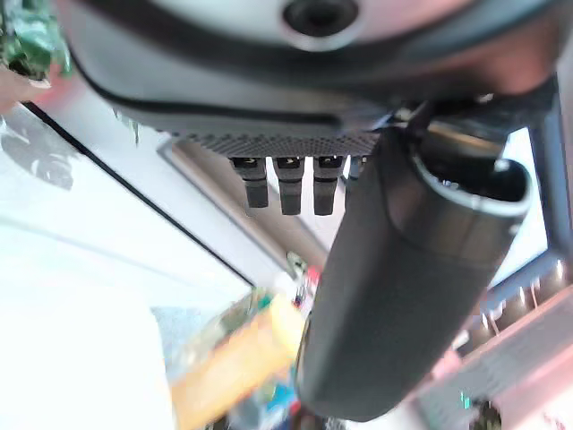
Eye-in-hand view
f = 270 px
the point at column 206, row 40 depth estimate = 4.1 cm
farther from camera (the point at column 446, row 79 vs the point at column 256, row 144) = The point at column 256, row 144
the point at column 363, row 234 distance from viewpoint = 6.1 cm
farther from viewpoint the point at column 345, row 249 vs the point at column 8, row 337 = The point at column 8, row 337
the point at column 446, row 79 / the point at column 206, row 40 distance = 3.8 cm
